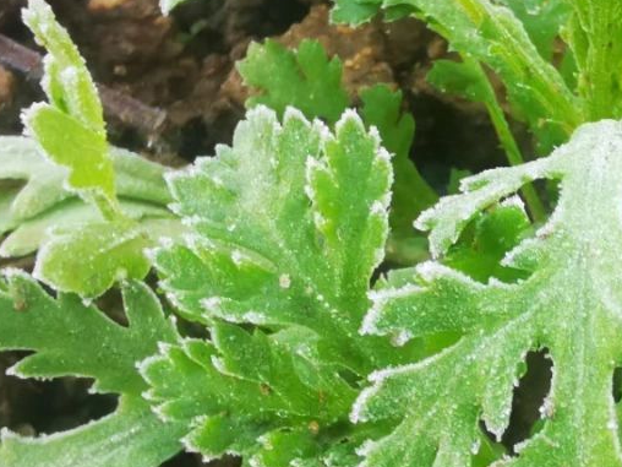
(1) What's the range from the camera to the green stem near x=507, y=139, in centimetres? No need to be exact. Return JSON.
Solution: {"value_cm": 23}
